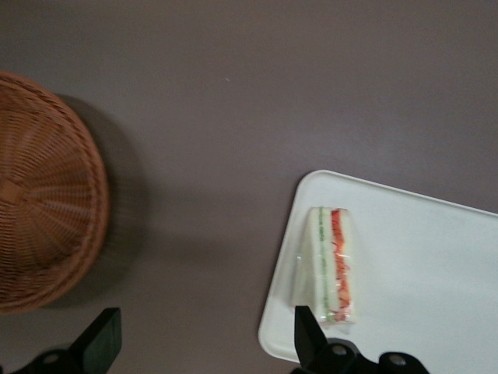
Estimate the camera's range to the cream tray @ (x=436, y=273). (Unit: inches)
around 16.2 in
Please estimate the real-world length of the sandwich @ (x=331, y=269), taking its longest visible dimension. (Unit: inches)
around 5.8 in
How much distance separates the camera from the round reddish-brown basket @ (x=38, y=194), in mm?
around 398 mm
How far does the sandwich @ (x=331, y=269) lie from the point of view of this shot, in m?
around 0.355 m
